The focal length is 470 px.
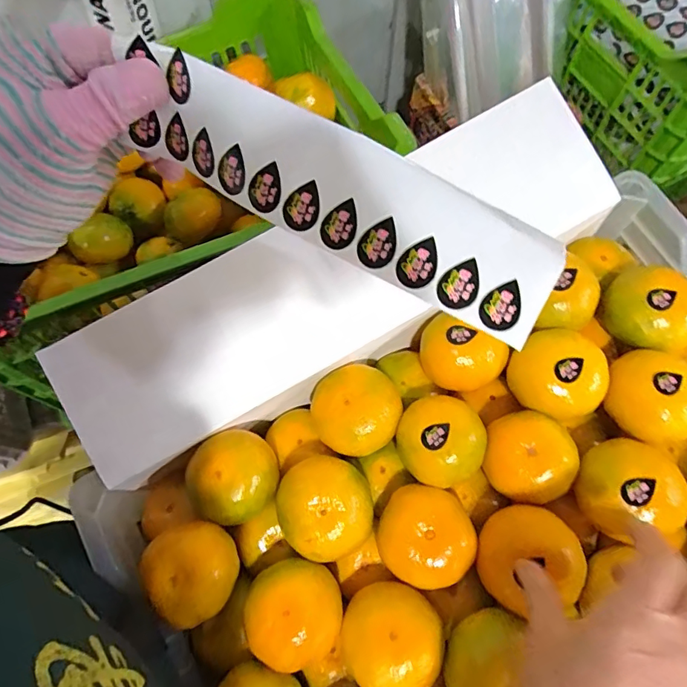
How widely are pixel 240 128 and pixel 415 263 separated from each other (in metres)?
0.10

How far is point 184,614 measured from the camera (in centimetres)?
31.7

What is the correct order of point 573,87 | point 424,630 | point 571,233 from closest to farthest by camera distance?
point 424,630
point 571,233
point 573,87

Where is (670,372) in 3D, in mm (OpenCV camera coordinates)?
(230, 21, 331)

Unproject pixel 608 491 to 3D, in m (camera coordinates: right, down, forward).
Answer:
(0.176, 0.099, 0.313)

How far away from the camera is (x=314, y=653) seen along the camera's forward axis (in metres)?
0.31

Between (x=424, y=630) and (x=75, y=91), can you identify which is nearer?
(x=75, y=91)

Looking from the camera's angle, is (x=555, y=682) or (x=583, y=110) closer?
(x=555, y=682)

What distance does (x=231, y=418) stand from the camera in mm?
353

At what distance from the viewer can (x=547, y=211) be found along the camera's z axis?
14.74 inches

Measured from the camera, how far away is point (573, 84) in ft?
2.04

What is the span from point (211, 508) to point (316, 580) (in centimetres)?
8.9

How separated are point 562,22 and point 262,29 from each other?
14.81 inches

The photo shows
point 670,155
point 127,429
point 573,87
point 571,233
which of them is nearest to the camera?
point 127,429

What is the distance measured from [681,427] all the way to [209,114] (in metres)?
0.36

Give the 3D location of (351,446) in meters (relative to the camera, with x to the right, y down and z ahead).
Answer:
(0.006, 0.078, 0.357)

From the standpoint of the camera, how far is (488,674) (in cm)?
29.6

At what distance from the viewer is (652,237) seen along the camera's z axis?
388 mm

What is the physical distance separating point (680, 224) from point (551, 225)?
3.94 inches

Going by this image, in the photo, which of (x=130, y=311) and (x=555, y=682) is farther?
(x=130, y=311)

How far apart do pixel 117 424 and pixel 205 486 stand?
8.2 centimetres

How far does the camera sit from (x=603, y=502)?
0.31 m

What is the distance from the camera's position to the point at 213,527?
0.34 m
